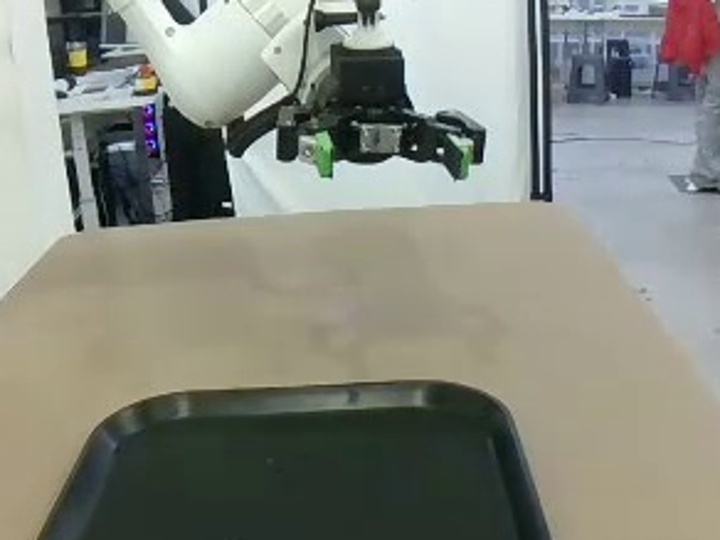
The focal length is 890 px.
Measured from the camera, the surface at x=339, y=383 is 58.8 cm away.
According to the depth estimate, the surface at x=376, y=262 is 84.4 cm from the camera.
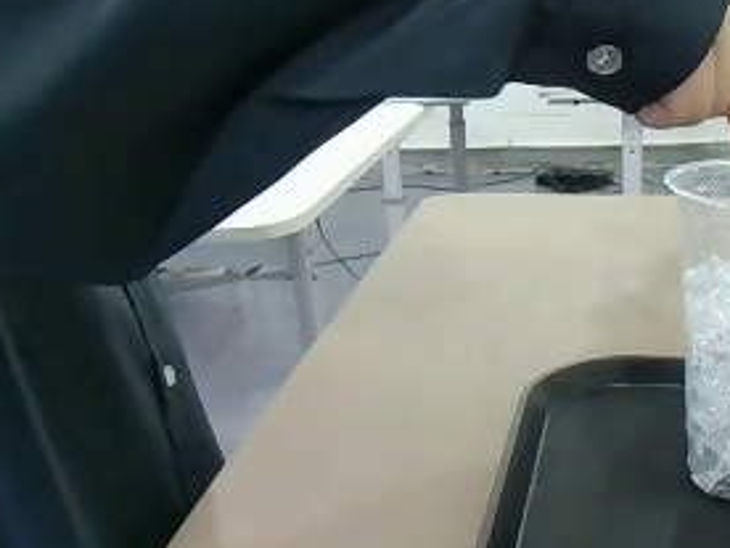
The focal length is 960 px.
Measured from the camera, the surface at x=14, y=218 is 28.8 cm away.
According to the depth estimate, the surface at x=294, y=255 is 110.0 cm from the camera.
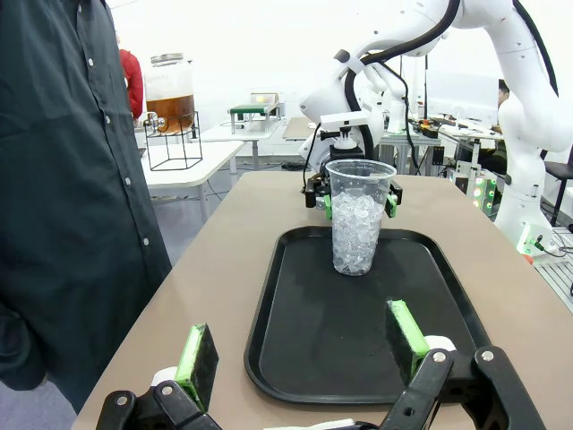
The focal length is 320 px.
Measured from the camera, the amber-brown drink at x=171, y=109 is 92.3 cm away.
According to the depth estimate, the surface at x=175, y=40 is 321.9 cm from the camera.
